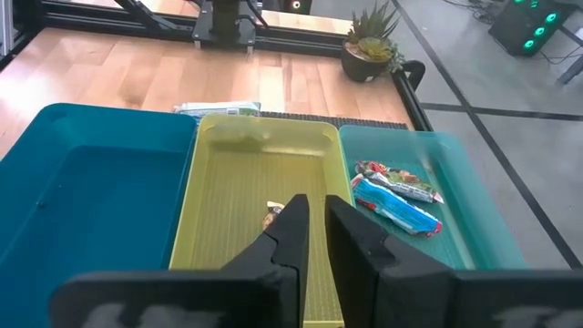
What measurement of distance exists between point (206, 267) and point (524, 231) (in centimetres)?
164.7

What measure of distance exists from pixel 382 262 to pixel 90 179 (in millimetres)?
429

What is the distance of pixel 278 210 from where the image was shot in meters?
0.375

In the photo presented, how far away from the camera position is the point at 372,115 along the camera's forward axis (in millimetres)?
557

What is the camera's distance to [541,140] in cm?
195.4

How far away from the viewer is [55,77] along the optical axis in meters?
0.500

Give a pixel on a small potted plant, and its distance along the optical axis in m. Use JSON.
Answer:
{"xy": [370, 46], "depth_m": 0.569}

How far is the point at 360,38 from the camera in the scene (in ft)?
1.918

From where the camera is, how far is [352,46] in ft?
1.922

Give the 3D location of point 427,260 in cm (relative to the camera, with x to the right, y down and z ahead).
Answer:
(2.9, 2.0, 6.3)

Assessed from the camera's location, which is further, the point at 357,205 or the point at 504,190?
the point at 504,190

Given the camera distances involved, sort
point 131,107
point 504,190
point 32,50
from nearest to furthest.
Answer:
point 131,107 → point 32,50 → point 504,190

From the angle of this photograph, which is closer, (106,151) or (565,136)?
(106,151)

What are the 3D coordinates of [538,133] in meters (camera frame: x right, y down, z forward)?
(1.694, -0.208, 2.005)

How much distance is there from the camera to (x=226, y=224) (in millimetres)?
374

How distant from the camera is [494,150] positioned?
5.943 feet

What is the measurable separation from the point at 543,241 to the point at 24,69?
1.959 meters

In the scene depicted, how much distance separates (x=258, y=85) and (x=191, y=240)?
32.9 centimetres
